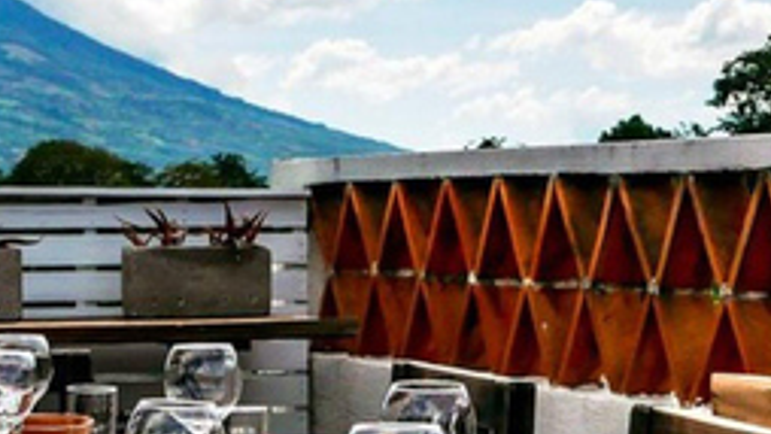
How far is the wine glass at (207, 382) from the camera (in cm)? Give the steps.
Opposite edges: (162, 381), (242, 381)
Actual size ≈ 10.3 cm
Apparent size = 242 - 162 = 80 px
Focal length ≈ 1960 px
Distance = focal length * actual size / apparent size = 1960 * 10.3 / 80 = 252.3 cm
